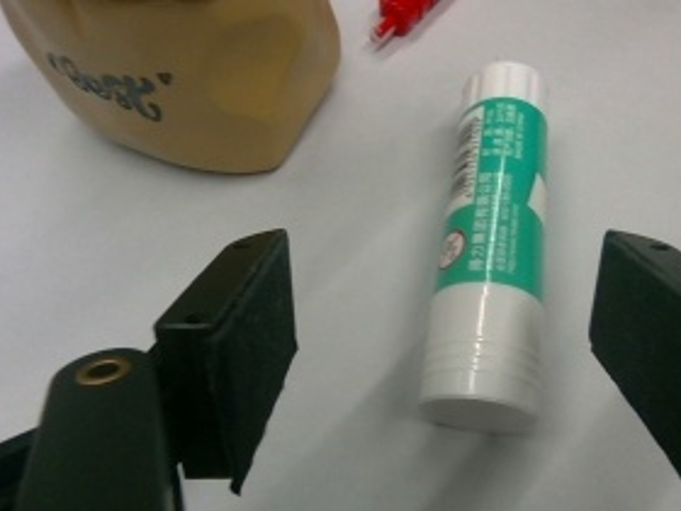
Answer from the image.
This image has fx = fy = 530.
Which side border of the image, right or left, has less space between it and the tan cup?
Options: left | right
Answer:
left
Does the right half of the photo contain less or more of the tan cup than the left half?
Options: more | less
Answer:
less
